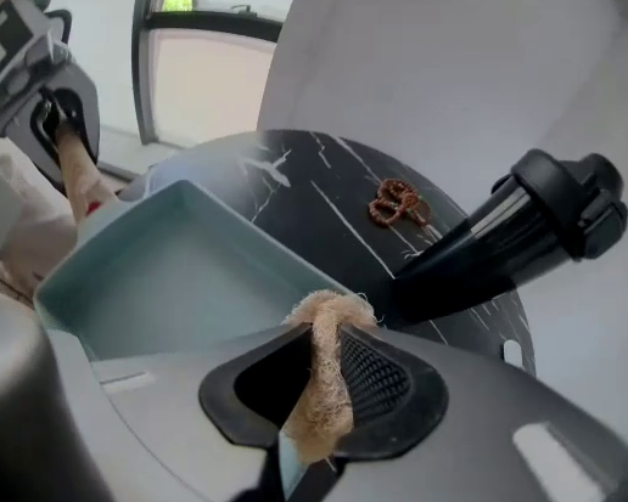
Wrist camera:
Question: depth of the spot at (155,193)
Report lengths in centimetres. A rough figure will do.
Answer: 12 centimetres

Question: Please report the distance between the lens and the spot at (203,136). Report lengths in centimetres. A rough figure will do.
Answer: 99 centimetres

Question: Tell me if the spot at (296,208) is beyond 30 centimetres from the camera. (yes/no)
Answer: No

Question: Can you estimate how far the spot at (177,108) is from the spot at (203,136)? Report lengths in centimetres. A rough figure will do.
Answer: 26 centimetres

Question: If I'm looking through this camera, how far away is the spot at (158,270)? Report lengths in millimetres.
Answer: 125 millimetres

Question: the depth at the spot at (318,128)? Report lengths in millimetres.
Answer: 586 millimetres

